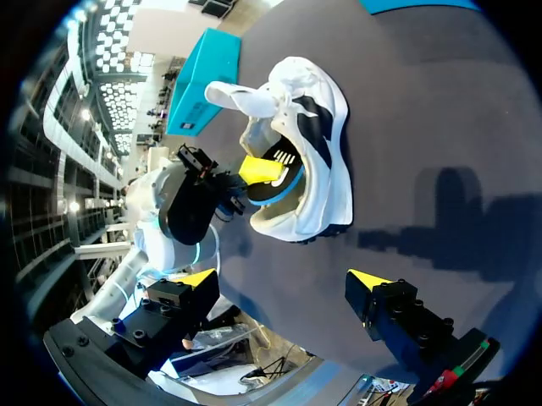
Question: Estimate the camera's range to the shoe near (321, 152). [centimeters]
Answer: Roughly 18.1 centimeters

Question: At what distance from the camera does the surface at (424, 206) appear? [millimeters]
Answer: Roughly 156 millimeters

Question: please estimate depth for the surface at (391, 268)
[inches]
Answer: Roughly 7.4 inches

